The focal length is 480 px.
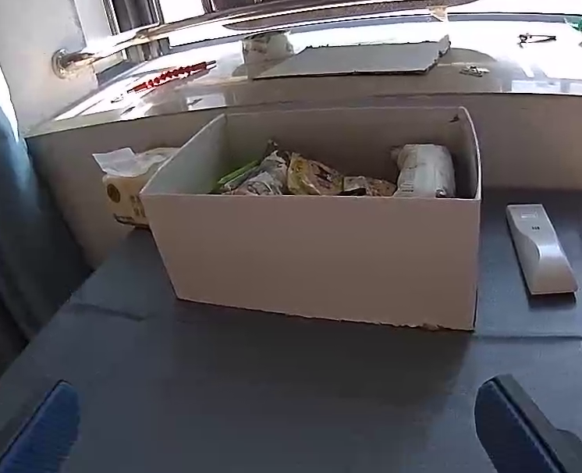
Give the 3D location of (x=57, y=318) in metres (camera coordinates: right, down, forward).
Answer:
(-0.253, 0.089, 0.472)

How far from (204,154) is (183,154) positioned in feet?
0.150

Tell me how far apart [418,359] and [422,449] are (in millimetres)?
81

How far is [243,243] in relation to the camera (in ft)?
1.293

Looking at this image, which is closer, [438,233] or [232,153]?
[438,233]

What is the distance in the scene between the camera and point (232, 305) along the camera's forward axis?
44.2 centimetres

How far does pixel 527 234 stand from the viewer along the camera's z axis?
426 mm

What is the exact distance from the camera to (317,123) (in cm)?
52.7

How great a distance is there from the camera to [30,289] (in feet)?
2.470

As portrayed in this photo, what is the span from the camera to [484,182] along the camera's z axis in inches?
21.83

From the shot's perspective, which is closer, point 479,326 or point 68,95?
point 479,326

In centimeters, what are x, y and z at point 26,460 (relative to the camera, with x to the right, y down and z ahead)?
(-5.4, 4.6, 8.1)

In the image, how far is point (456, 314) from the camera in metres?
0.358

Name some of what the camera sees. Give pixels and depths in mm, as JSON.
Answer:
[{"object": "white cardboard box", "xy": [321, 263], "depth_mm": 375}, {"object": "white remote", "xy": [540, 247], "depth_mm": 392}]

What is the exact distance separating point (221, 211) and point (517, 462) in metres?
0.322

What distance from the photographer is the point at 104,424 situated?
0.340 metres

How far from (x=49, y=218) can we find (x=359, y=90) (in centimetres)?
55.5

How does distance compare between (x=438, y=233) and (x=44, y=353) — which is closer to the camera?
(x=438, y=233)
